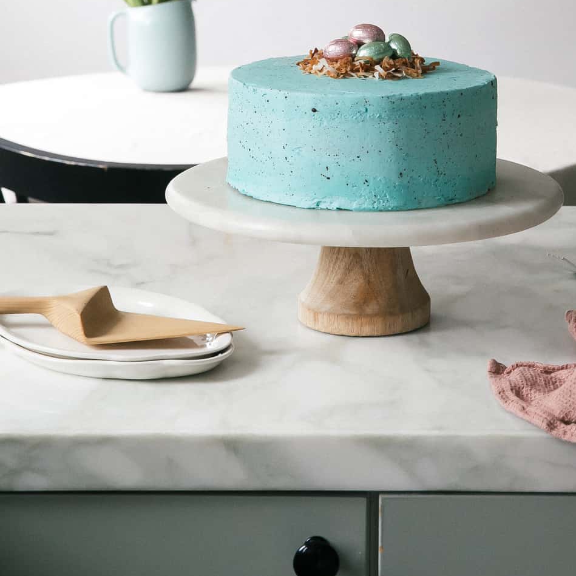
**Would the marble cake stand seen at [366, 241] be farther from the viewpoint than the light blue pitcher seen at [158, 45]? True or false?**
false

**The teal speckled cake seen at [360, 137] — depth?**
Looks like 114.1 centimetres.

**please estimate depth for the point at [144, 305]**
It's roughly 121.4 centimetres from the lens.

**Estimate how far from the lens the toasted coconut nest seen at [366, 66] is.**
About 120.2 centimetres.

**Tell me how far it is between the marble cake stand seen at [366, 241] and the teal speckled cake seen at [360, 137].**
Around 8.6 centimetres, point to point.

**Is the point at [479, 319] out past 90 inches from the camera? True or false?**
false

